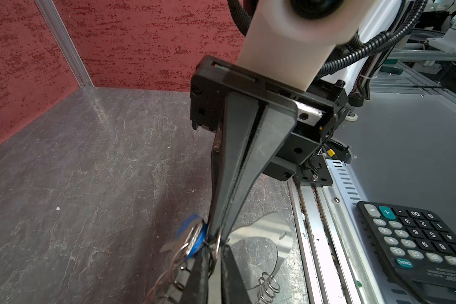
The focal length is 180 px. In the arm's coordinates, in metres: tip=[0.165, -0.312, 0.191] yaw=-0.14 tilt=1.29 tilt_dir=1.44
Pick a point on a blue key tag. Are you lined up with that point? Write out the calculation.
Blue key tag: at (196, 238)
Spot straight below the gripper: (215, 254)
Error right in the picture ≈ -0.010 m
Error up in the picture ≈ 0.007 m
Picture right, in the arm's axes = (cos(yaw), sin(yaw)) = (cos(-0.14), sin(-0.14)) = (0.990, -0.140)
Picture up, in the arm's axes = (-sin(yaw), cos(yaw)) = (0.140, 0.990)
Move = error right * picture right + error up * picture up = -0.010 * (0.990, -0.140) + 0.007 * (0.140, 0.990) = (-0.009, 0.008) m
Goal = tip + move = (0.165, -0.312) + (-0.009, 0.008) = (0.156, -0.304) m
Distance to move = sqrt((-0.009)^2 + 0.008^2) = 0.012 m
Lined up (within 0.02 m)? 0.012 < 0.02, so yes
